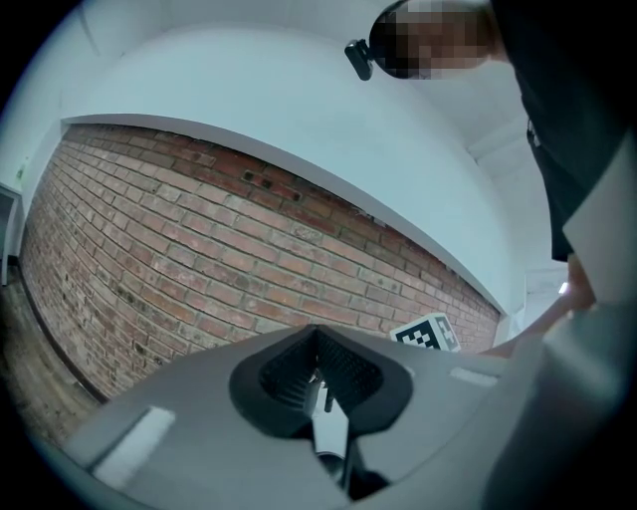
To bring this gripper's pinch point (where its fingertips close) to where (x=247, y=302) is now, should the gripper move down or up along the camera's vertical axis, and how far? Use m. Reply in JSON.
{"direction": "down", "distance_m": 0.099}

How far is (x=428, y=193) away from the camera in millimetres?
554

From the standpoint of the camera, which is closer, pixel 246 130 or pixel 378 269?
pixel 246 130

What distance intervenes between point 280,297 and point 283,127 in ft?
1.781

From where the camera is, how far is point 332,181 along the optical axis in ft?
1.496

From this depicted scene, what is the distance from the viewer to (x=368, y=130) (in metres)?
0.489

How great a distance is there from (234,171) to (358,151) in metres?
0.446

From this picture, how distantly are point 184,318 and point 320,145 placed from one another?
70.2 centimetres

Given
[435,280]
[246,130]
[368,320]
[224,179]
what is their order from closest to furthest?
[246,130], [224,179], [368,320], [435,280]

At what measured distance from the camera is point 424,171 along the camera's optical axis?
56.9cm

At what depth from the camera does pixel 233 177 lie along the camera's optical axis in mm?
462

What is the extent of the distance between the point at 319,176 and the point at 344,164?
8.8 cm

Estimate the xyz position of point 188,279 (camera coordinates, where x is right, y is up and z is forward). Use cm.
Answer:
(-40.6, -8.1, 39.0)

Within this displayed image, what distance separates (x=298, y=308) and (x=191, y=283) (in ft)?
1.169

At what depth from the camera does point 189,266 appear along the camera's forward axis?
0.395m

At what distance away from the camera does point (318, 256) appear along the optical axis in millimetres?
525

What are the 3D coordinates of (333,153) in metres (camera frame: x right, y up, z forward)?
(0.054, 0.318, 0.427)

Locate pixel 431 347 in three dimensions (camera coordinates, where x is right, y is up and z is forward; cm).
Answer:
(14.1, -11.5, 14.2)

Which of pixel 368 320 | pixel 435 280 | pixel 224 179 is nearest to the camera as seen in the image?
pixel 224 179

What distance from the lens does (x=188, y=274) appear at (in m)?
0.391

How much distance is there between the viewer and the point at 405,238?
658 mm

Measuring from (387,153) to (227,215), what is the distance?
637 millimetres

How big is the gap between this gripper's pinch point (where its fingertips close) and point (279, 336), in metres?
0.039

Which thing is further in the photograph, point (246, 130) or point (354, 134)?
point (354, 134)

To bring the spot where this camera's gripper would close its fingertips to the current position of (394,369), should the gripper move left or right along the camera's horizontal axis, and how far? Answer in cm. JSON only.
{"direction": "right", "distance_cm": 2.5}

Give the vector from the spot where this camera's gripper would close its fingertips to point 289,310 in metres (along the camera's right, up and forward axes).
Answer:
(-0.100, -0.132, 0.365)
